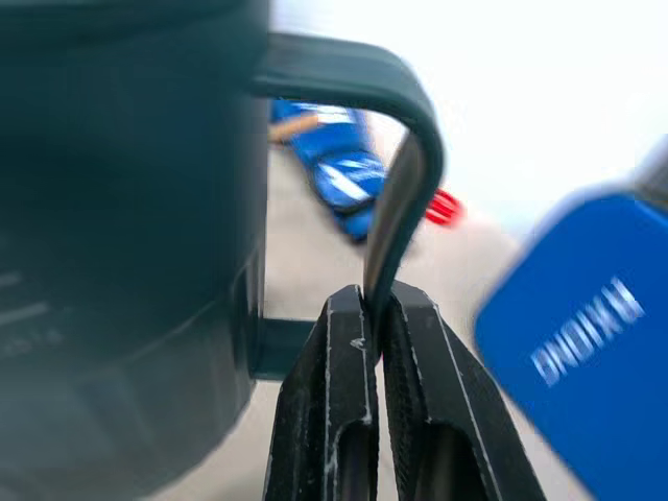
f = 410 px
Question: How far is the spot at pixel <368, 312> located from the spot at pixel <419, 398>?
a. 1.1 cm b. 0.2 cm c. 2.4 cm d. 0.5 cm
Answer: c. 2.4 cm

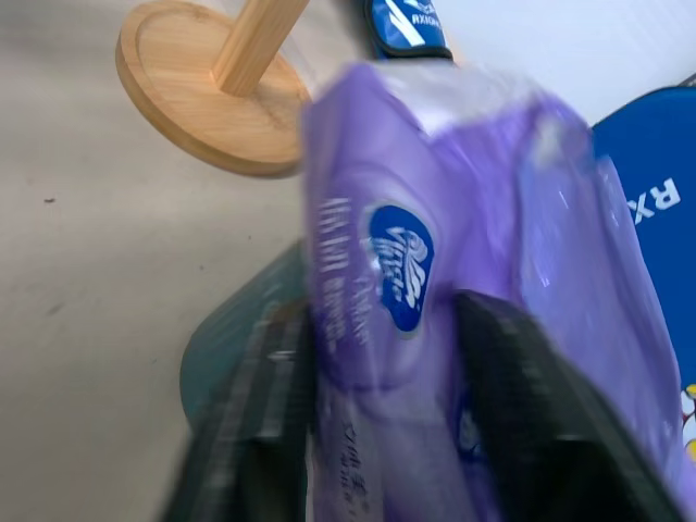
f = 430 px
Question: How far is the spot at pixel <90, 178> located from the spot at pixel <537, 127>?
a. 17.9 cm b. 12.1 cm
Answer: a. 17.9 cm

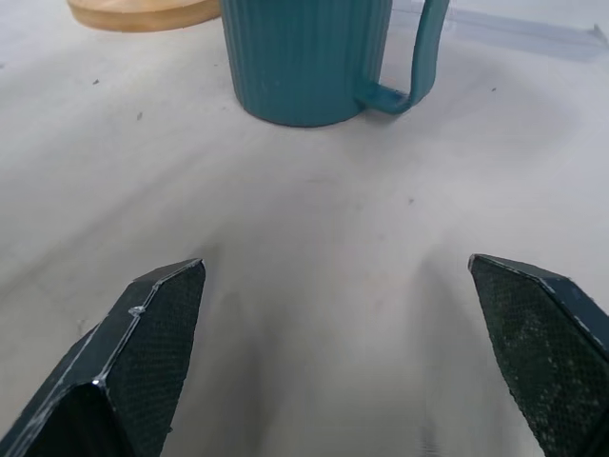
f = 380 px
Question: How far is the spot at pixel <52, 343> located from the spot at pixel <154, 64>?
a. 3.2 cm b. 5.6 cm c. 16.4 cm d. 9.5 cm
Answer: c. 16.4 cm

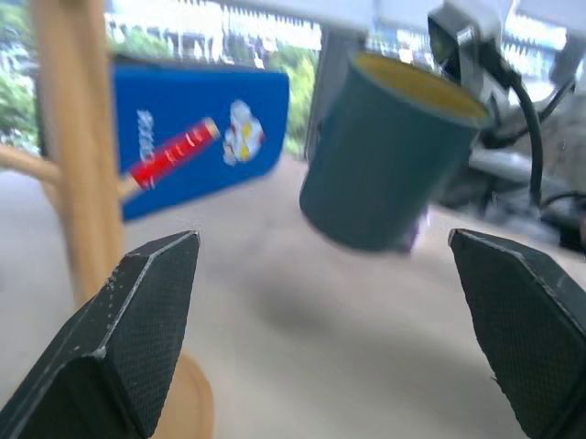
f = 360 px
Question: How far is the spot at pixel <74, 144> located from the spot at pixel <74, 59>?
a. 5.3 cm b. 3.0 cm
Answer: b. 3.0 cm

